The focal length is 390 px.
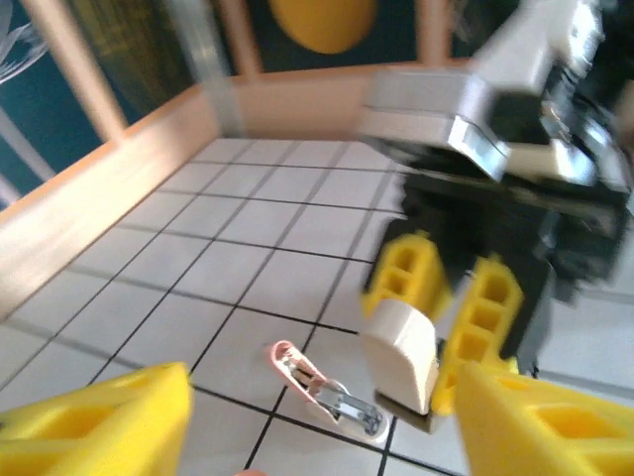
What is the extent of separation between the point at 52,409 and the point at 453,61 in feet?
2.247

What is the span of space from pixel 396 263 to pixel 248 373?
249 mm

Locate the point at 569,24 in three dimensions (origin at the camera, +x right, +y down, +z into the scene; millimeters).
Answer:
(75, -63, 114)

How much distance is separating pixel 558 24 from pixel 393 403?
0.468ft

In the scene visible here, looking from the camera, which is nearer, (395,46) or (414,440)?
(414,440)

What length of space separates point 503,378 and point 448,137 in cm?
6.7

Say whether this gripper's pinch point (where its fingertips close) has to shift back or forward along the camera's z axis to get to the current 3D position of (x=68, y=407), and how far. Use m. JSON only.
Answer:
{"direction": "back", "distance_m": 0.023}

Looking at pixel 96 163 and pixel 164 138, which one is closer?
pixel 96 163

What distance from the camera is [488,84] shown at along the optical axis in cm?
11.2

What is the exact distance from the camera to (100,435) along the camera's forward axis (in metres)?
0.061

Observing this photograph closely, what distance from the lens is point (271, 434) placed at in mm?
323

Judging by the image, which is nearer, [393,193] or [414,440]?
[414,440]

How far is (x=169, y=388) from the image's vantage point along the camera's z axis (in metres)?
0.084

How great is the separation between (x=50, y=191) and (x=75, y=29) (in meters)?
0.236

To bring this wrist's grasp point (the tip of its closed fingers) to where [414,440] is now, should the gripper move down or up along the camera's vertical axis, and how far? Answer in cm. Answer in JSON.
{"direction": "down", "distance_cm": 12.0}

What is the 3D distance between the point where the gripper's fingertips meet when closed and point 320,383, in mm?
245

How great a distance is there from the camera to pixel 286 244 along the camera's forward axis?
0.513 metres

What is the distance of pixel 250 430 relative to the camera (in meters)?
0.329

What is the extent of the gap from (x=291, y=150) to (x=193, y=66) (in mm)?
263

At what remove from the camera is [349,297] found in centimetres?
42.4

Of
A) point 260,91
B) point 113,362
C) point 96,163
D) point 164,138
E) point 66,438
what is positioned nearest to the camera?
point 66,438

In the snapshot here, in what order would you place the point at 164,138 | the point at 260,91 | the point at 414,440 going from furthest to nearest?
1. the point at 260,91
2. the point at 164,138
3. the point at 414,440

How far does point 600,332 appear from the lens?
337 mm

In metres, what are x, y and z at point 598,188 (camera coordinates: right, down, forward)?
(0.105, -0.019, 0.143)

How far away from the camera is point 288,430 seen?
1.062ft

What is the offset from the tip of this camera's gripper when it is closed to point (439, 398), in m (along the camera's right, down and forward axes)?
(0.047, 0.027, 0.058)

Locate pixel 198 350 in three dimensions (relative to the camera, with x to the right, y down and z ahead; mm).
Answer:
(-121, 114, 405)
